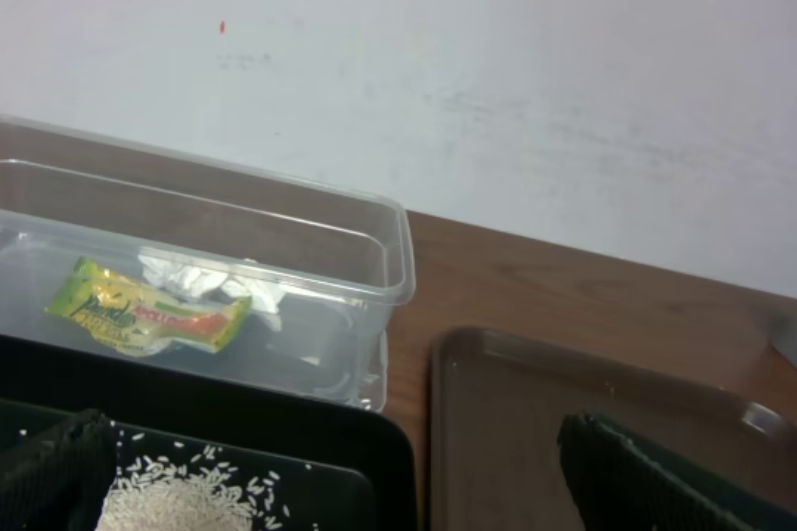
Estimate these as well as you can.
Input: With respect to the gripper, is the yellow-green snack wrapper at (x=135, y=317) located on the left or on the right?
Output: Left.
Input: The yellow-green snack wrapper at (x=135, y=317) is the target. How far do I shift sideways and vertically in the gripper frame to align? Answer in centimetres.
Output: Left 11.9cm, down 8.0cm.
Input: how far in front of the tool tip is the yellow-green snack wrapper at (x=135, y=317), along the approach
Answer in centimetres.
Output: About 16.9cm.
